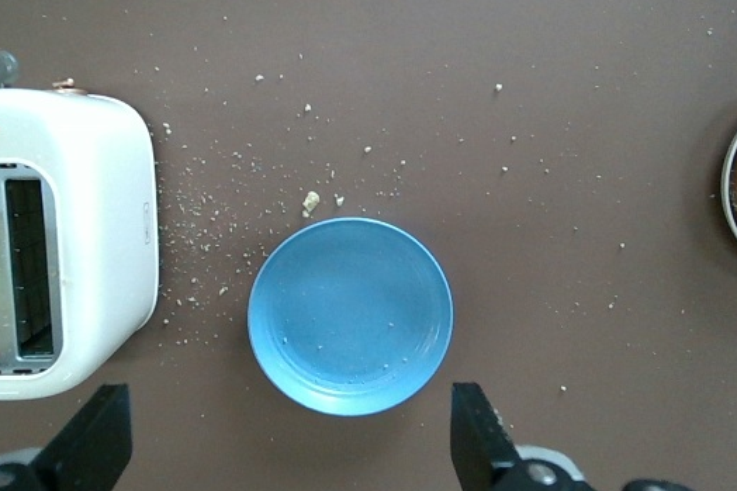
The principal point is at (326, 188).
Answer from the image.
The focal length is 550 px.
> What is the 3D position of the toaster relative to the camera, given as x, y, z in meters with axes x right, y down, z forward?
[-0.183, -0.019, 0.365]
